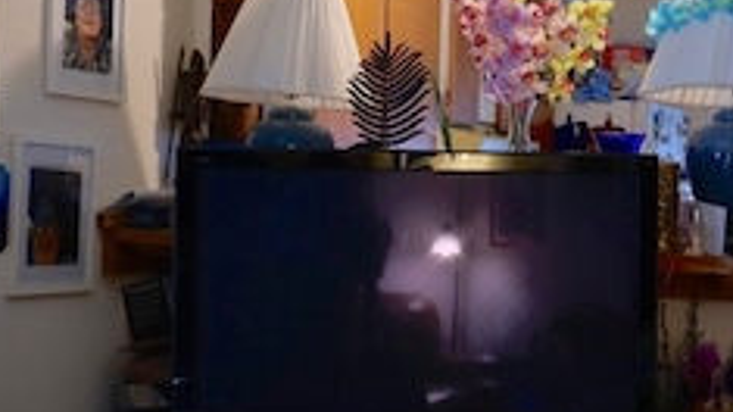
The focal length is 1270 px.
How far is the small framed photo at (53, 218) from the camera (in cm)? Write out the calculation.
Endpoints: (56, 143), (53, 295)
Actual size ≈ 35.8 cm
Apparent size = √((56 - 53)² + (295 - 143)²) = 152 px
Distance from the camera = focal length × actual size / apparent size = 1270 × 35.8 / 152 = 299.1 cm
